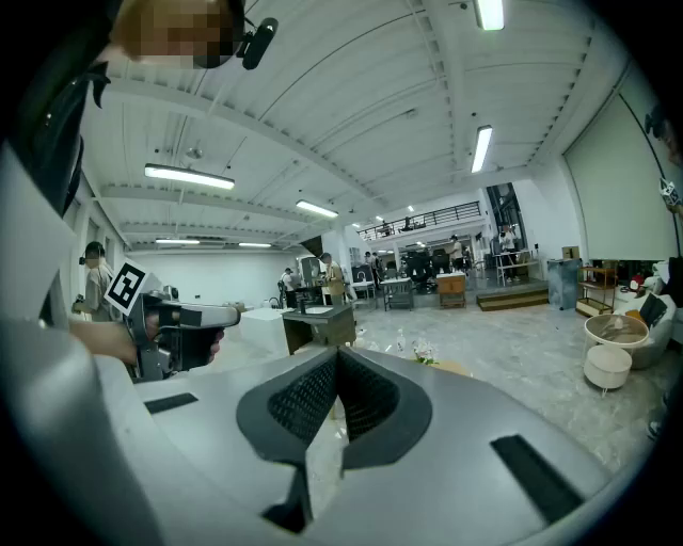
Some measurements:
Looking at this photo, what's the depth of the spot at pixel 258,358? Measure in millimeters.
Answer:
Close to 2181 mm.
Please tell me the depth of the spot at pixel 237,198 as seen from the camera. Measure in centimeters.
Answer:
About 268.8 cm from the camera.
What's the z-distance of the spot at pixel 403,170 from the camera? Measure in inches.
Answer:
102.0 in from the camera.
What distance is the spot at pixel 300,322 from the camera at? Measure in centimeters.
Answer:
It's roughly 212.7 cm from the lens.
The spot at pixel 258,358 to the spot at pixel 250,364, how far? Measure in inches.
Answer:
I'd say 6.9 in.
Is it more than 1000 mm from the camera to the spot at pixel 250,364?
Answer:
yes
